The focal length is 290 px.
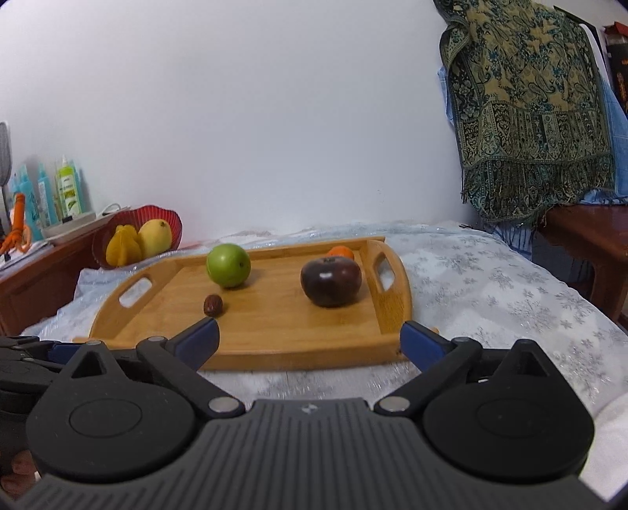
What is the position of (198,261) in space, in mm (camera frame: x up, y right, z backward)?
(-18, -193, -476)

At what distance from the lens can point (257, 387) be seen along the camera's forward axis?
222mm

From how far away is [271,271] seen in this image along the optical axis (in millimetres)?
419

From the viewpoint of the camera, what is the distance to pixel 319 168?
719 millimetres

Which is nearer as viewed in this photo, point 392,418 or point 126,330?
point 392,418

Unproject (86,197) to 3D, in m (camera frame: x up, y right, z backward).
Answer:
(0.181, -0.758, -0.762)

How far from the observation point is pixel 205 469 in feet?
0.121

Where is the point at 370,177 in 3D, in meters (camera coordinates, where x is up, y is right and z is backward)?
(0.185, 0.151, -0.720)

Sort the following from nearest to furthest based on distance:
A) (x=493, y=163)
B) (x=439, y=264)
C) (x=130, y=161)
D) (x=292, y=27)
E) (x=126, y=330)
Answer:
1. (x=126, y=330)
2. (x=439, y=264)
3. (x=493, y=163)
4. (x=292, y=27)
5. (x=130, y=161)

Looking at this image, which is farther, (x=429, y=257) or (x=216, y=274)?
(x=429, y=257)

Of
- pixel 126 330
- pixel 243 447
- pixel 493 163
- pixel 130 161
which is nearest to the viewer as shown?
pixel 243 447

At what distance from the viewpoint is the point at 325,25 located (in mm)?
588

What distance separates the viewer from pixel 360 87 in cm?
64.4

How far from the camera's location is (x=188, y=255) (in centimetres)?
48.8

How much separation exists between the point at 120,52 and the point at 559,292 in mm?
1183

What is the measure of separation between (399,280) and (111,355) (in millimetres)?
260

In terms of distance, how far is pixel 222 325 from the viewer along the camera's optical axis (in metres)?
0.301

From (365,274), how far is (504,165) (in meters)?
0.452

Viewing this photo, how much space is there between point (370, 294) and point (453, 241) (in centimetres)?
25.7

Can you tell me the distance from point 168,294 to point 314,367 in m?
0.263

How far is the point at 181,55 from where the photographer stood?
61.9cm

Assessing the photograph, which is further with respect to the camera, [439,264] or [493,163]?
[493,163]

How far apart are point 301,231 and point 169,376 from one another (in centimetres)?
65.5
